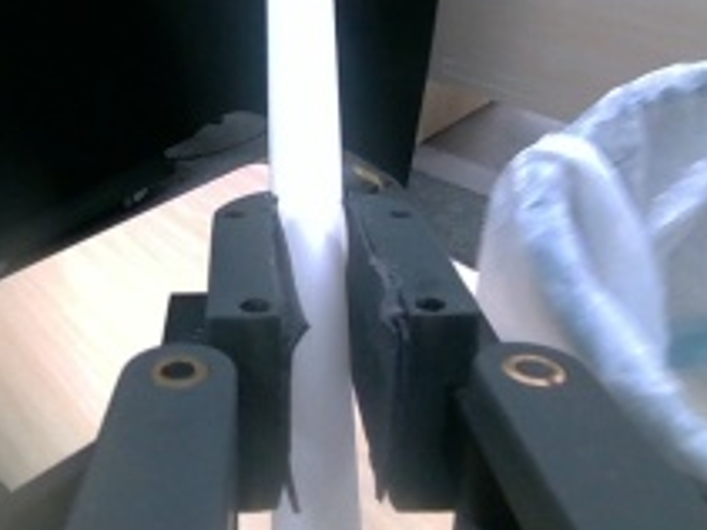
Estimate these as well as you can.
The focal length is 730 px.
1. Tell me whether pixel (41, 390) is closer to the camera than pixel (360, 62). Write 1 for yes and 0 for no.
1
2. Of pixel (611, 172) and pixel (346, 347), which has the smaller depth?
pixel (346, 347)
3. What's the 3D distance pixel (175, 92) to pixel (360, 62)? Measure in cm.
47.8
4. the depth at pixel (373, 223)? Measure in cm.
9.5
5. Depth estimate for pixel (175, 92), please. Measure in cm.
172.2
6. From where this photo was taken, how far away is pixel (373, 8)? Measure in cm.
147.8
